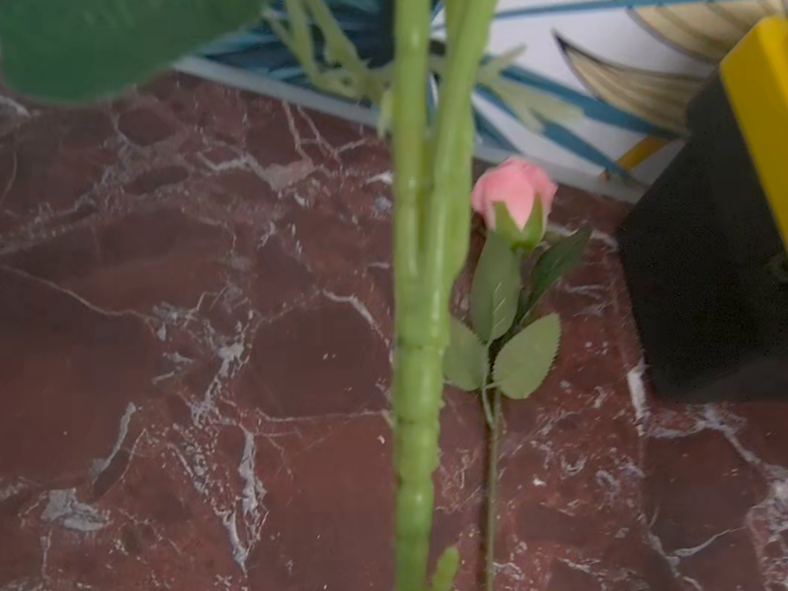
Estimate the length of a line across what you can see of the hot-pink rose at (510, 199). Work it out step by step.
True size ≈ 5.2 cm
Edges: (484, 221), (544, 171)
Size in pixels = √((544 − 484)² + (221 − 171)²) = 78 px
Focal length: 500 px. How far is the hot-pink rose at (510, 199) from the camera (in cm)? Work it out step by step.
Distance = focal length × true size ÷ size in pixels = 500 × 5.2 ÷ 78 = 33.3 cm
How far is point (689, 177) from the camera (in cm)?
31.6
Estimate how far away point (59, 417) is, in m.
0.267
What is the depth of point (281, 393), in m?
0.298
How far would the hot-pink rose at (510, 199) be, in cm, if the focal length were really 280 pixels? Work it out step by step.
Distance = focal length × true size ÷ size in pixels = 280 × 5.2 ÷ 78 = 18.7 cm
